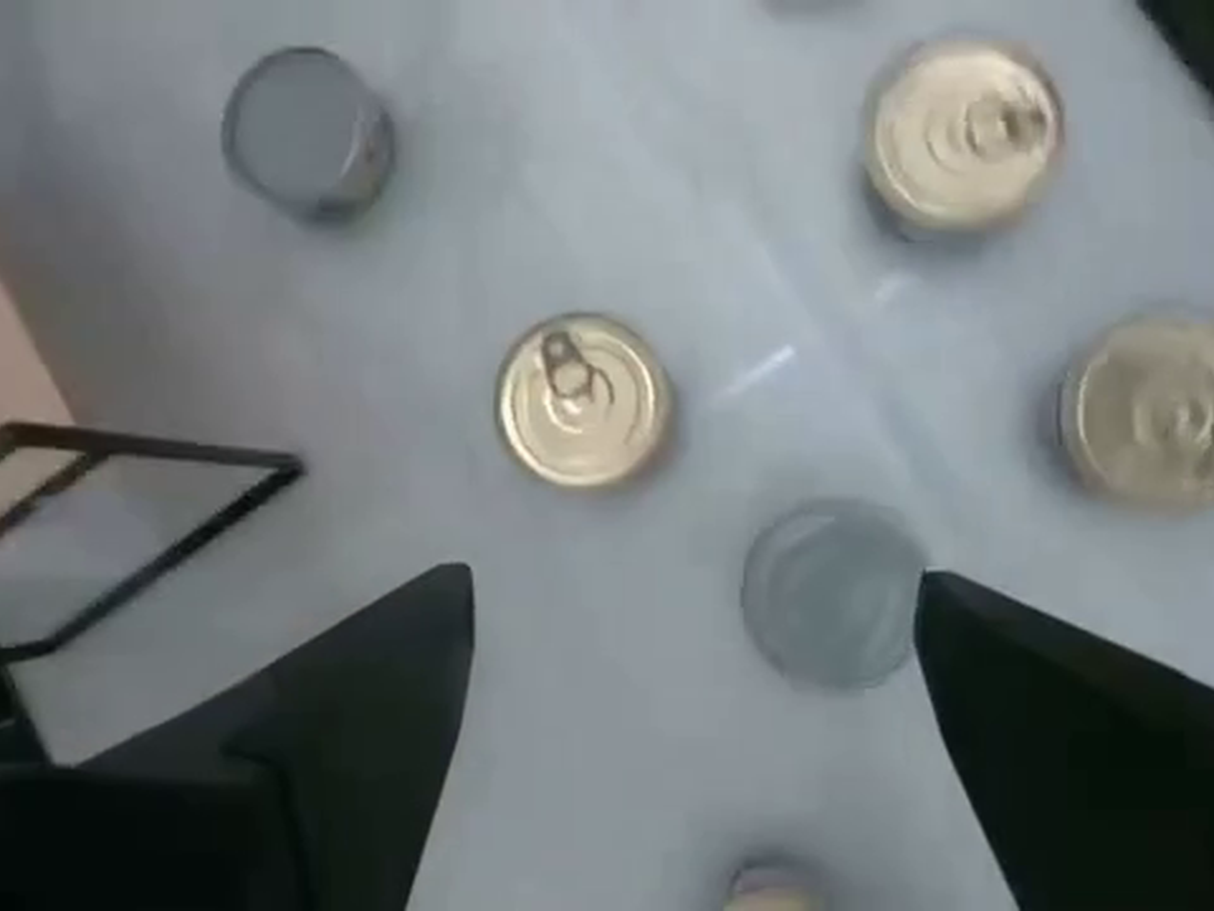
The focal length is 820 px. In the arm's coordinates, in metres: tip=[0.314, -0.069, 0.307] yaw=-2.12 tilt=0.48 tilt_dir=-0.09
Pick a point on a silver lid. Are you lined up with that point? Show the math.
Silver lid: at (1169, 393)
Where the gripper would land: (782, 540)
Error right in the image ≈ 0.165 m
Error up in the image ≈ 0.064 m
Image right, in the arm's axes = (cos(yaw), sin(yaw)) = (cos(-2.12), sin(-2.12)) = (-0.522, -0.853)
Image up, in the arm's axes = (-sin(yaw), cos(yaw)) = (0.853, -0.522)
Move = error right × image right + error up × image up = 0.165 × (-0.522, -0.853) + 0.064 × (0.853, -0.522) = (-0.032, -0.174) m
Goal = tip + move = (0.314, -0.069) + (-0.032, -0.174) = (0.282, -0.243) m
Distance to move = √((-0.032)² + (-0.174)²) = 0.177 m
Lined up (within 0.02 m)? 0.177 ≥ 0.02, so no
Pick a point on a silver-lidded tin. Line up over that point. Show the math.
Silver-lidded tin: at (309, 142)
Where the gripper would land: (782, 540)
Error right in the image ≈ -0.246 m
Error up in the image ≈ 0.210 m
Image right, in the arm's axes = (cos(yaw), sin(yaw)) = (cos(-2.12), sin(-2.12)) = (-0.522, -0.853)
Image up, in the arm's axes = (-sin(yaw), cos(yaw)) = (0.853, -0.522)
Move = error right × image right + error up × image up = -0.246 × (-0.522, -0.853) + 0.210 × (0.853, -0.522) = (0.308, 0.100) m
Goal = tip + move = (0.314, -0.069) + (0.308, 0.100) = (0.622, 0.031) m
Distance to move = √(0.308² + 0.100²) = 0.324 m
Already lined up (within 0.02 m)? 0.324 ≥ 0.02, so no
